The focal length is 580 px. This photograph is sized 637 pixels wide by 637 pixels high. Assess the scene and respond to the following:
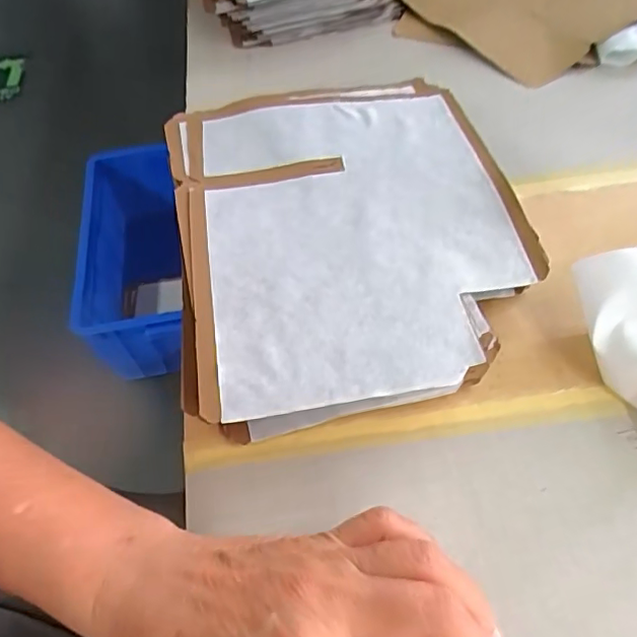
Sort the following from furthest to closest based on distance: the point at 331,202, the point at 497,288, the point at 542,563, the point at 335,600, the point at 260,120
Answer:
1. the point at 260,120
2. the point at 331,202
3. the point at 497,288
4. the point at 542,563
5. the point at 335,600

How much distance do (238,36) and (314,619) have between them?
0.489m

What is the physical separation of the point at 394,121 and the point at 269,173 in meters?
0.096

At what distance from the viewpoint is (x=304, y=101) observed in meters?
0.416

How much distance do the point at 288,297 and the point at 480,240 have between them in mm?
114

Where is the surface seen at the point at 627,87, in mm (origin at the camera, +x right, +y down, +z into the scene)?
(244, -182, 457)

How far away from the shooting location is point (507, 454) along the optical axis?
285 mm

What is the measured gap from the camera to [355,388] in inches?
10.90

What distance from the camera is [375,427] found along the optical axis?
0.300 meters

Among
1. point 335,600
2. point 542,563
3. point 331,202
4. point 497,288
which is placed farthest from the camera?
point 331,202

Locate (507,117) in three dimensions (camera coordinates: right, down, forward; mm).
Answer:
(146, -155, 447)

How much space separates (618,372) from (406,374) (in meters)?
0.114

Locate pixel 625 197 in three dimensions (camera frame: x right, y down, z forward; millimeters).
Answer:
(206, -81, 388)

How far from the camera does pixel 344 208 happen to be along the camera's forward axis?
13.46 inches

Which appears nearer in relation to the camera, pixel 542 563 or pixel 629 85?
pixel 542 563

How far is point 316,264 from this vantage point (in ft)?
1.037

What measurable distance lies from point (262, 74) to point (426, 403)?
1.239 ft

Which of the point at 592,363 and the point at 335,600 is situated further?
the point at 592,363

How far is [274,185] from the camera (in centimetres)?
36.8

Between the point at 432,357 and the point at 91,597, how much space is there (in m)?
0.180

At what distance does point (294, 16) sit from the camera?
0.502 metres

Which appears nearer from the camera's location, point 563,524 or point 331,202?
point 563,524

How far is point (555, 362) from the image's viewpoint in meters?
0.317
